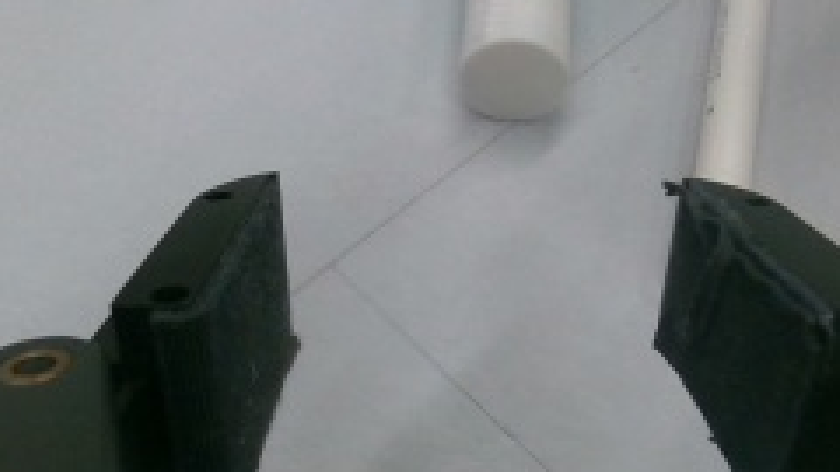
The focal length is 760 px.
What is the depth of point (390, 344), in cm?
15.6
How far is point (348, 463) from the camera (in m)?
0.144
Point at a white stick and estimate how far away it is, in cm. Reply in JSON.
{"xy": [740, 54], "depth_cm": 18.3}
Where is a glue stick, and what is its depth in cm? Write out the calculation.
Location: (516, 15)
Edges: (467, 3), (568, 3)
Apparent span = 568 - 467 = 101 px
Physical span ≈ 2.3 cm
Distance = focal length × physical span / apparent span = 760 × 2.3 / 101 = 17.3 cm
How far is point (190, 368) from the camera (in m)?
0.073
